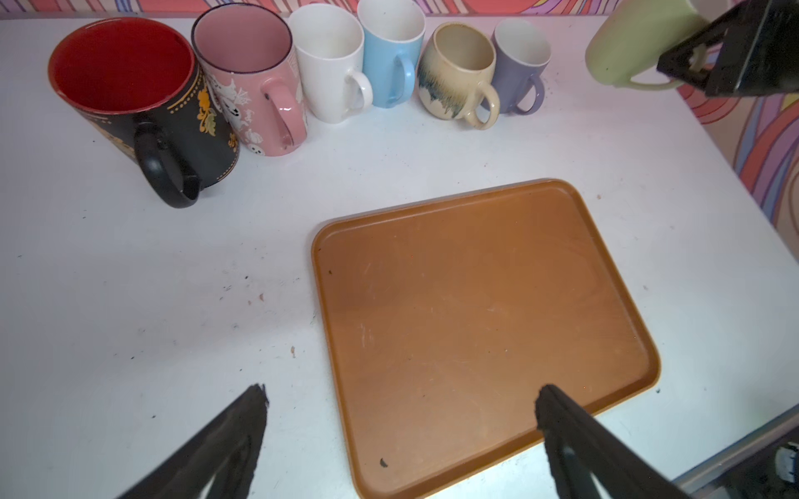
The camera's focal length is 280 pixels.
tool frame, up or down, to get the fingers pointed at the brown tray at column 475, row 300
down
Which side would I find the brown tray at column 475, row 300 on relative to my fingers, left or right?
right
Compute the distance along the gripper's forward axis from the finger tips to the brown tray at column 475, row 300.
about 0.206 m
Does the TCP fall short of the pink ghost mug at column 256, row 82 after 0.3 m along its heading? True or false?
false
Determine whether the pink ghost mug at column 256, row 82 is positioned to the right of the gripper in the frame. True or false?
false
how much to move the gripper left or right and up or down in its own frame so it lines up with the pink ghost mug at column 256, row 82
0.130 m left, then 0.097 m up
